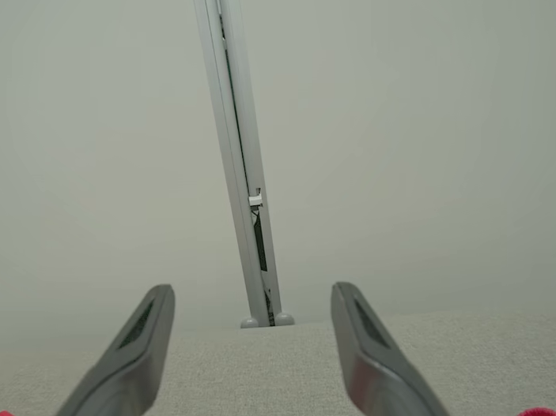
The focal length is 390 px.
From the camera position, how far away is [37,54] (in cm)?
65.6

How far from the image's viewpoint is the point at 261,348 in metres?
0.429

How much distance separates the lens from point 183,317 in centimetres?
75.9

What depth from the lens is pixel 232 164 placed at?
0.702 metres

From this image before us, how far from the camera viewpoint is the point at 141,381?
0.077m

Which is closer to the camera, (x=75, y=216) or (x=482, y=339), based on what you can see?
(x=482, y=339)

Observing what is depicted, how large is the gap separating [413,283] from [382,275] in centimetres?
5.9

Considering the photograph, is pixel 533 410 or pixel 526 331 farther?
pixel 526 331

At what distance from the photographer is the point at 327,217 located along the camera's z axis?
0.723 m

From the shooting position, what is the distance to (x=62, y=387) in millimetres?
384

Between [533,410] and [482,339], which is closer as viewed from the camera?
[533,410]

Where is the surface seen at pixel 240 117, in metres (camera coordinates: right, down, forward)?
(-0.068, -0.158, 0.688)

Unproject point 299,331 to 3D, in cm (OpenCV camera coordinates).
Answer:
(2.5, 14.9, 46.8)

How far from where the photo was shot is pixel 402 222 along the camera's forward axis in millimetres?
719

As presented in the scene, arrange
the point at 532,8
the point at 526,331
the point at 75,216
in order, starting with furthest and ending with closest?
the point at 75,216 → the point at 532,8 → the point at 526,331

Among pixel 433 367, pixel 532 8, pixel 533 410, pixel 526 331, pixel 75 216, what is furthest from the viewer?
pixel 75 216

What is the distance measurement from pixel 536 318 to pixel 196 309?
0.552m

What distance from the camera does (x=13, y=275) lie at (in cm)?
74.8

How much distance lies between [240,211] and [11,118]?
0.455 metres

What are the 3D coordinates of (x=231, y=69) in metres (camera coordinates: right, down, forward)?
(-0.081, -0.236, 0.673)

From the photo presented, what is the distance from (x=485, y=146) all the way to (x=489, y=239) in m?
0.166

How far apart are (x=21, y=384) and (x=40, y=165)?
1.439 ft

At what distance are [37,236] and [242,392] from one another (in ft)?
1.955
